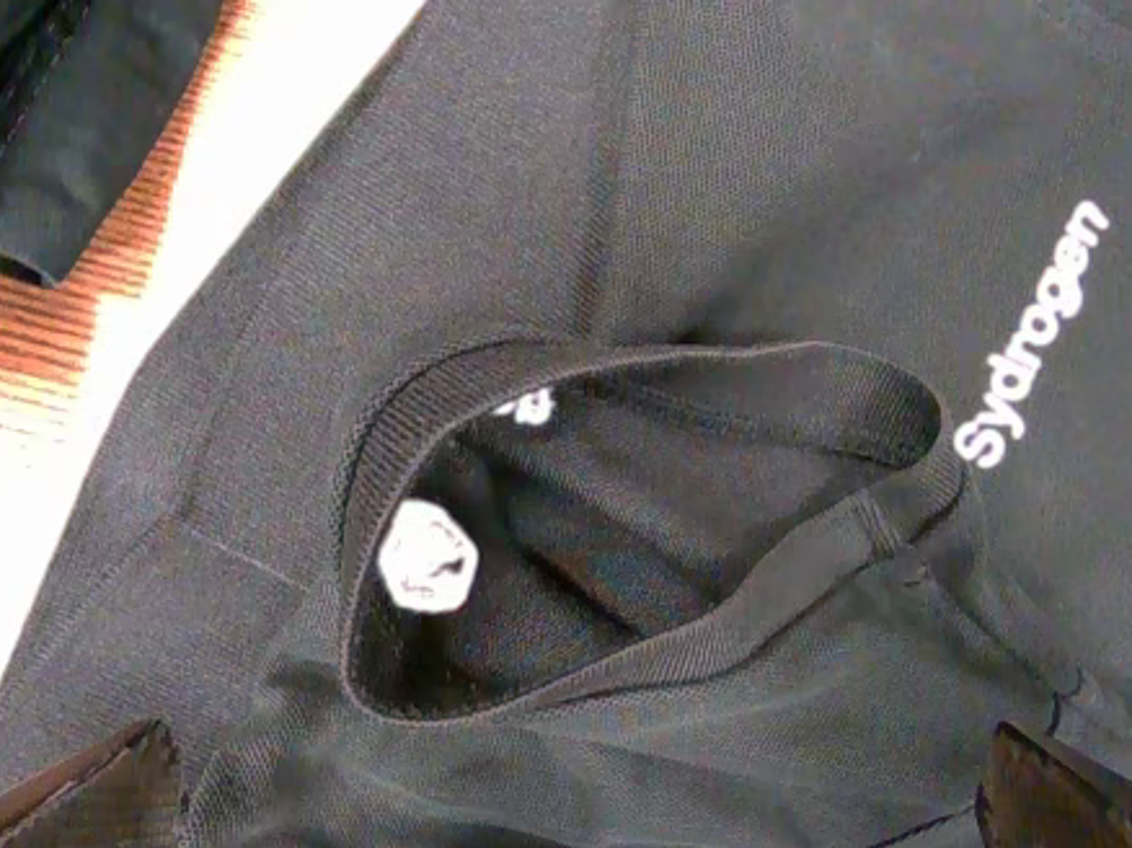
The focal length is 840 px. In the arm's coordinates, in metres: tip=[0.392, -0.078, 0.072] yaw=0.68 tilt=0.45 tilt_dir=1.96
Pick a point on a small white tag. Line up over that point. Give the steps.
Small white tag: pixel (427, 551)
Where the gripper would land: (541, 648)
Error right in the picture ≈ -0.020 m
Error up in the picture ≈ 0.019 m
Picture right, in the arm's axes = (cos(yaw), sin(yaw)) = (cos(0.68), sin(0.68)) = (0.778, 0.629)
Picture up, in the arm's axes = (-sin(yaw), cos(yaw)) = (-0.629, 0.778)
Move = error right * picture right + error up * picture up = -0.020 * (0.778, 0.629) + 0.019 * (-0.629, 0.778) = (-0.028, 0.002) m
New position = tip + move = (0.392, -0.078) + (-0.028, 0.002) = (0.364, -0.076) m
Length of the move = sqrt((-0.028)^2 + 0.002^2) = 0.028 m
Lined up before the move (within 0.02 m)? 0.028 >= 0.02, so no
